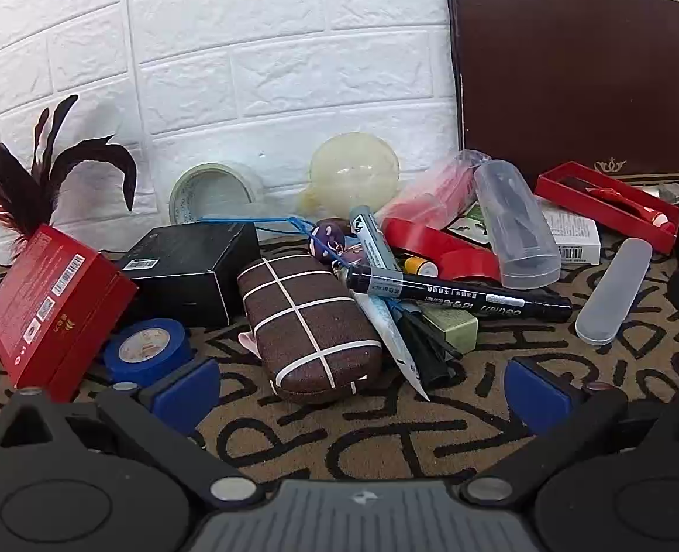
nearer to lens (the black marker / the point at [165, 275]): the black marker
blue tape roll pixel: [147, 349]
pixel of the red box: [58, 304]
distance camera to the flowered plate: not found
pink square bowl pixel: not found
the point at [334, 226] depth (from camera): 29.4 cm
